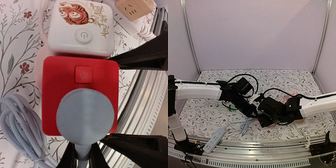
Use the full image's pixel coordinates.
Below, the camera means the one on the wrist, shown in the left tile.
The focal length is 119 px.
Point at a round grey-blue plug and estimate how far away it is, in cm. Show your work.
Pixel: (86, 115)
Edge pixels: (65, 138), (103, 94)
Size in the image = sqrt((103 - 65)^2 + (138 - 94)^2) = 58 px
True size: about 3.5 cm
Depth = focal length * true size / size in the image = 119 * 3.5 / 58 = 7.2 cm
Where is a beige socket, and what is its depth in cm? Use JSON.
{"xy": [135, 8], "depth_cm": 18.2}
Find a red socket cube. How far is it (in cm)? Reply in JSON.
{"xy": [80, 75], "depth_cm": 8.4}
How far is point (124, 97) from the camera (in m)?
0.242
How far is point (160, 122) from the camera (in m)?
0.317
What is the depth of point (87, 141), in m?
0.067
